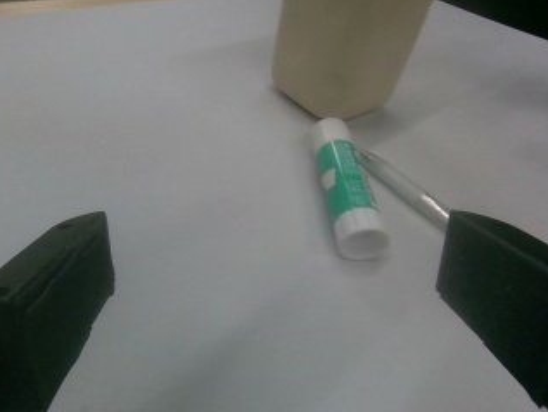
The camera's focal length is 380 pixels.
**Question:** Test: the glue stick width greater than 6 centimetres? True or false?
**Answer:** False.

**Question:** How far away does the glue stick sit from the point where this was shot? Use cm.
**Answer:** 19.8 centimetres or so.

